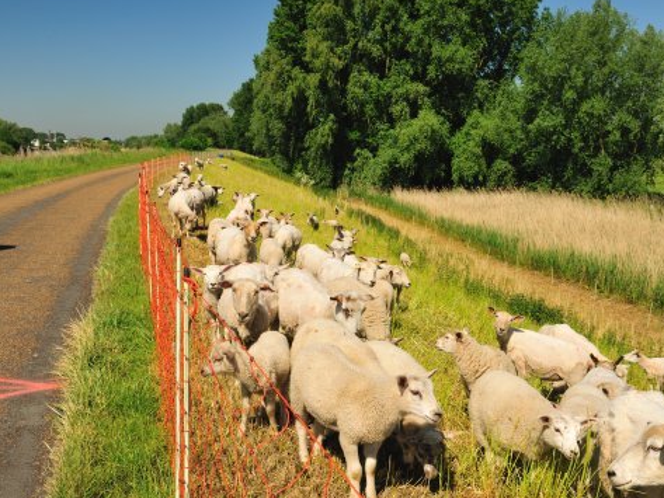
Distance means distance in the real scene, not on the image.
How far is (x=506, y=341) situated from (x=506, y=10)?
38.3 m

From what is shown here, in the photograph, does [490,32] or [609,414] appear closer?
[609,414]

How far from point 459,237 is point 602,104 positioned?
15.6 metres

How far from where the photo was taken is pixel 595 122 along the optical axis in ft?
105

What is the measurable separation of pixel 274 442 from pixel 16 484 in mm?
2204

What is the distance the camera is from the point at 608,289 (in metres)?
14.9

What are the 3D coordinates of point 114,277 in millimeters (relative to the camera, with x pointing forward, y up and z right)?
(10098, -502, -3867)

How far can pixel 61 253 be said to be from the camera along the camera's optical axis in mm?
12203

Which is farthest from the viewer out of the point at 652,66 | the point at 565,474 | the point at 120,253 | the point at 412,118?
the point at 412,118

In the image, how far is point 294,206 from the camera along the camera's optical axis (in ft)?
75.7

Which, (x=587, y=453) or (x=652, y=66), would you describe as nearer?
(x=587, y=453)

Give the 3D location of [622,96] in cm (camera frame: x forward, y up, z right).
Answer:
(3209, 866, 1647)

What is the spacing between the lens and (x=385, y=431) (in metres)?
4.69

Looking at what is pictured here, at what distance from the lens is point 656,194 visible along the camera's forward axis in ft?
115

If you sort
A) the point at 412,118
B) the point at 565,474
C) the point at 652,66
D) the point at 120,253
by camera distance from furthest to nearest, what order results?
1. the point at 412,118
2. the point at 652,66
3. the point at 120,253
4. the point at 565,474

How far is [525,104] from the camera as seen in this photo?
3443 cm

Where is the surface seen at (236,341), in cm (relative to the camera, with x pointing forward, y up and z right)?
(584, -96, -98)

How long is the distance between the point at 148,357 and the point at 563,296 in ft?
37.0

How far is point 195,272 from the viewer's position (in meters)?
9.63

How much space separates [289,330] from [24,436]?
345cm

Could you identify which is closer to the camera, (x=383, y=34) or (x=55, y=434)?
(x=55, y=434)

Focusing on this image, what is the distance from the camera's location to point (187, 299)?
403 cm

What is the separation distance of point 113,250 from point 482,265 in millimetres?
10577
